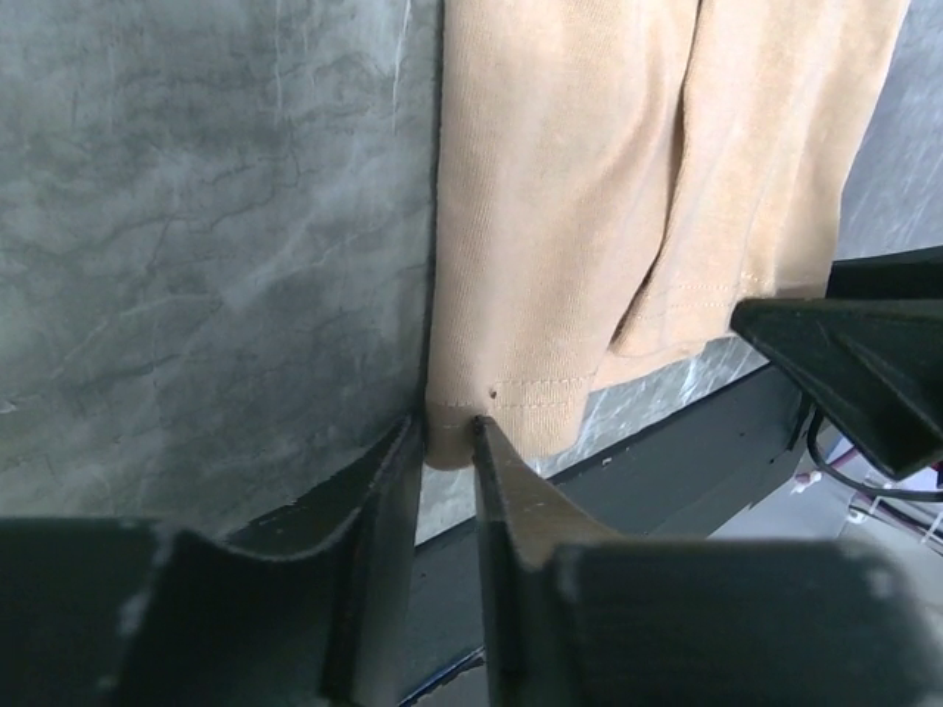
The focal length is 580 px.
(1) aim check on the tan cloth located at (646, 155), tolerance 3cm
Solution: nope
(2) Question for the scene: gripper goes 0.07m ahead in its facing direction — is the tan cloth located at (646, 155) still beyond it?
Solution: nope
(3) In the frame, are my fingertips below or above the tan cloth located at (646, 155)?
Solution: below
